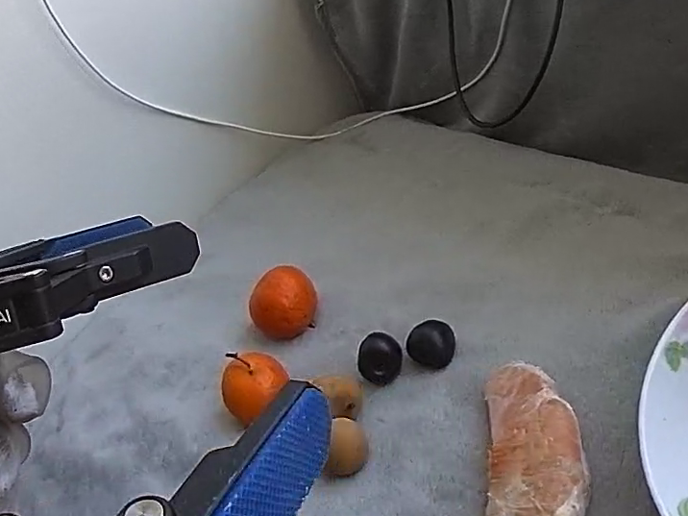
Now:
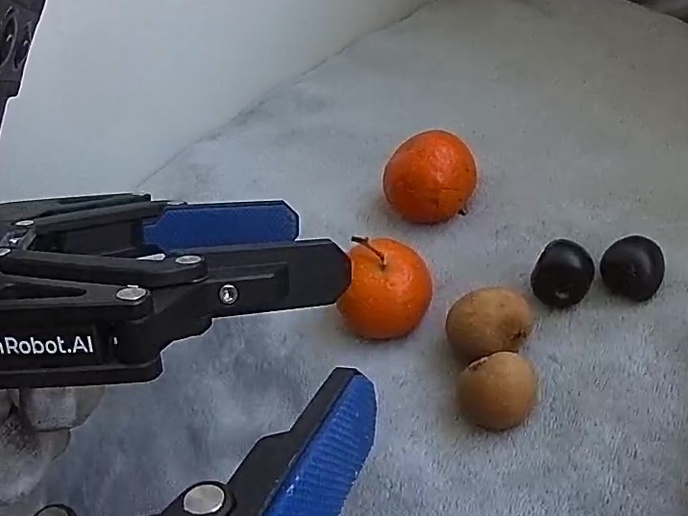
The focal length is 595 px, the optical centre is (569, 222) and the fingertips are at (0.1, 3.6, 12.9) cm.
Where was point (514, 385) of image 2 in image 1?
[350, 441]
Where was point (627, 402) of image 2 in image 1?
[432, 441]
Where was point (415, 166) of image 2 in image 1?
[268, 296]
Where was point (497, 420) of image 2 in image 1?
[343, 468]
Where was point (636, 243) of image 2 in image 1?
[429, 325]
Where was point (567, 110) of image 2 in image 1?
[383, 232]
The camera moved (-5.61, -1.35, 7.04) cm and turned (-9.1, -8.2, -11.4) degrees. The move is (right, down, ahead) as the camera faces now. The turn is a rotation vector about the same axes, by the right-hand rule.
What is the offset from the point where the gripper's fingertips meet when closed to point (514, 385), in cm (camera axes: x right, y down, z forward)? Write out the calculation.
In image 1: (350, 441)
Lens distortion: too large to triangulate
Estimated depth ≈ 17.6 cm
Right of the camera ≈ -1.7 cm
Down from the camera ≈ 5.0 cm
Offset = (right, down, depth) - fingertips = (-1.7, 5.0, 17.6) - (0.1, 3.6, 12.9) = (-1.8, 1.4, 4.7) cm
If I closed now, would that point be between the fingertips? no
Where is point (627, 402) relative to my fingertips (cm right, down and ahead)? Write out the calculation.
In image 1: (432, 441)
Lens distortion: too large to triangulate
Estimated depth ≈ 18.6 cm
Right of the camera ≈ 1.9 cm
Down from the camera ≈ 5.8 cm
Offset = (right, down, depth) - fingertips = (1.9, 5.8, 18.6) - (0.1, 3.6, 12.9) = (1.8, 2.2, 5.7) cm
If I closed now, would that point be between the fingertips? no
